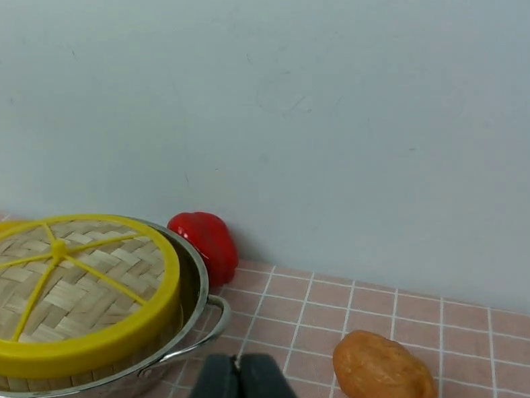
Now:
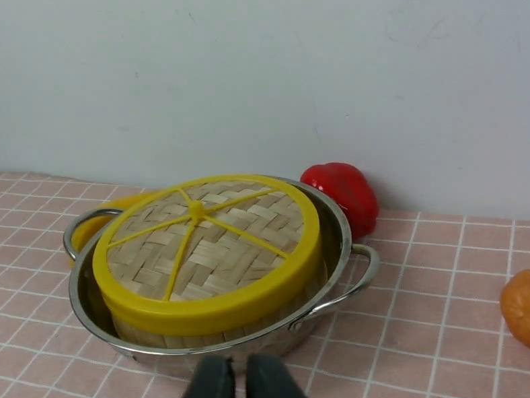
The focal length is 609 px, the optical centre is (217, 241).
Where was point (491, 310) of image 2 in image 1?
[325, 364]
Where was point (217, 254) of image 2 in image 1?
[74, 296]
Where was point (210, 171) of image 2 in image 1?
[78, 206]
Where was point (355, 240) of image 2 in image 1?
[212, 289]
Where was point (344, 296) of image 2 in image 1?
[195, 346]
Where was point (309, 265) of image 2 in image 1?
[165, 313]
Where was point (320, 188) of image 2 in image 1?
[185, 236]
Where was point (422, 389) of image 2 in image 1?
out of view
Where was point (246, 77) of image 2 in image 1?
[121, 120]
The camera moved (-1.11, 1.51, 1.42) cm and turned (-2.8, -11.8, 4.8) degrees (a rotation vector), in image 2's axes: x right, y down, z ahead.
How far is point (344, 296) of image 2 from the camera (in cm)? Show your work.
Match in image 1: (195, 346)
Lens distortion: small
Corrected for the turn = (195, 346) rotated by (2.8, 11.8, -4.8) degrees = (329, 313)
Parallax in y = 313 − 296 = 17 px
Pixels from centre = 313 − 241 = 72 px
Depth = (focal length × move down − pixels from centre × move ahead) ÷ parallax = (609 × 1.51 − 72 × 1.42) ÷ 17 = (919.59 − 102.24) ÷ 17 = 817.35 ÷ 17 = 48.1 cm
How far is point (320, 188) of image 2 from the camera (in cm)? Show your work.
Match in image 1: (185, 236)
Lens distortion: small
Corrected for the turn = (185, 236) rotated by (2.8, 11.8, -4.8) degrees = (310, 203)
Parallax in y = 203 − 188 = 15 px
Pixels from centre = 203 − 241 = -38 px
Depth = (focal length × move down − pixels from centre × move ahead) ÷ parallax = (609 × 1.51 − (-38) × 1.42) ÷ 15 = (919.59 − (-53.96)) ÷ 15 = 973.55 ÷ 15 = 64.9 cm
